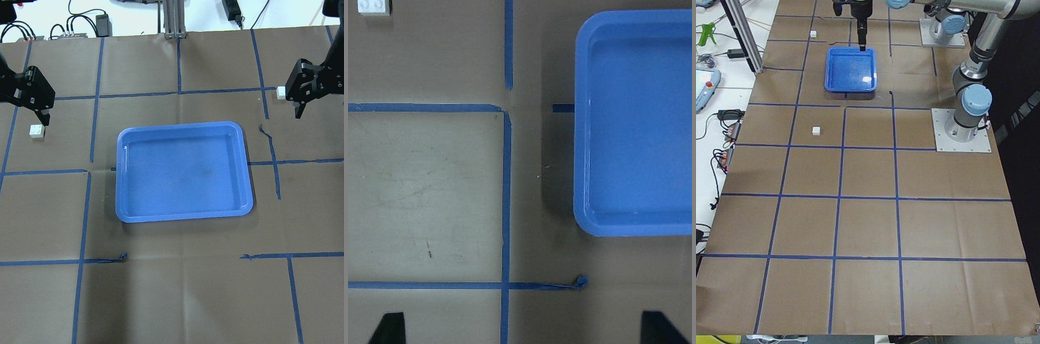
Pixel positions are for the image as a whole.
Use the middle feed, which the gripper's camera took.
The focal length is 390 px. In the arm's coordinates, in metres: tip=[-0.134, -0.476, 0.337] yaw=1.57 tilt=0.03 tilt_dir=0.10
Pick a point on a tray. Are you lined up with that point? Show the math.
Tray: pixel (668, 125)
Going straight down, the gripper lands at: (505, 183)
Error right in the picture ≈ 0.207 m
Error up in the picture ≈ 0.070 m
Picture right, in the arm's axes = (cos(yaw), sin(yaw)) = (cos(1.57), sin(1.57)) = (0.001, 1.000)
Picture up, in the arm's axes = (-sin(yaw), cos(yaw)) = (-1.000, 0.001)
Move = error right × picture right + error up × picture up = 0.207 × (0.001, 1.000) + 0.070 × (-1.000, 0.001) = (-0.070, 0.207) m
New position = tip + move = (-0.134, -0.476) + (-0.070, 0.207) = (-0.204, -0.269) m
Length of the move = √((-0.070)² + 0.207²) = 0.219 m
Lined up (within 0.02 m)? 0.219 ≥ 0.02, so no
